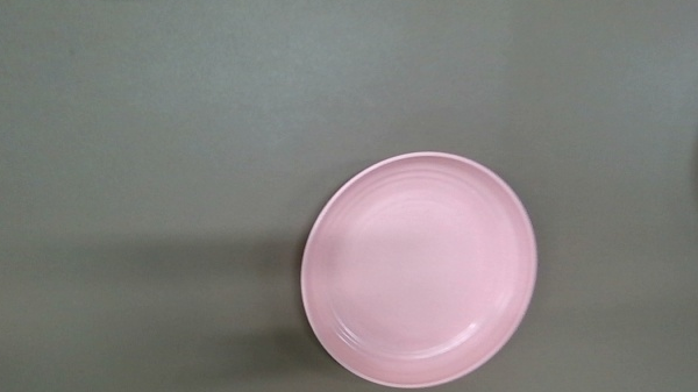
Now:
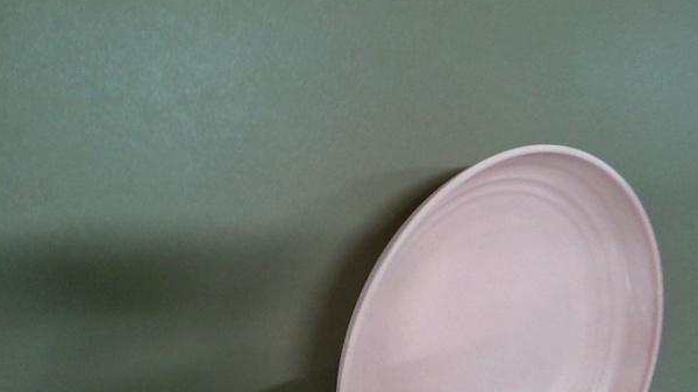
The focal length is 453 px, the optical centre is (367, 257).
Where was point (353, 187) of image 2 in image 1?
[354, 155]
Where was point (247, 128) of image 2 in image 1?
[302, 122]
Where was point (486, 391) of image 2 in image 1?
[426, 282]
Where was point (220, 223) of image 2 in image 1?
[285, 167]
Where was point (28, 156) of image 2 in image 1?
[208, 129]
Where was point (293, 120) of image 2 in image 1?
[325, 119]
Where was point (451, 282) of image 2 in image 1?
[406, 213]
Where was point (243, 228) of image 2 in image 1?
[296, 170]
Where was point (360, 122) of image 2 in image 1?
[360, 122]
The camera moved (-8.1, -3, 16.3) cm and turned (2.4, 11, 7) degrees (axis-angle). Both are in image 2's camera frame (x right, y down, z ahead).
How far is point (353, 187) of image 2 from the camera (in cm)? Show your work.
In image 1: (354, 155)
Lens distortion: small
With the camera's turn undone = (354, 155) rotated by (-2.4, -11, -7) degrees = (255, 180)
Disparity in x = 255 - 353 = -98 px
Pixels from centre = 255 - 367 = -112 px
Depth = (focal length * move right - pixels from centre * move ahead) / disparity = (453 * (-8.1) - (-112) * 16.3) / (-98) = (-3669.3 - (-1825.6)) / (-98) = -1843.7 / (-98) = 18.8 cm
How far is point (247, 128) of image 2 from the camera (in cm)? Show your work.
In image 1: (302, 122)
Lens distortion: small
With the camera's turn undone = (302, 122) rotated by (-2.4, -11, -7) degrees = (195, 151)
Disparity in x = 195 - 247 = -52 px
Pixels from centre = 195 - 367 = -172 px
Depth = (focal length * move right - pixels from centre * move ahead) / disparity = (453 * (-8.1) - (-172) * 16.3) / (-52) = (-3669.3 - (-2803.6)) / (-52) = -865.7 / (-52) = 16.6 cm
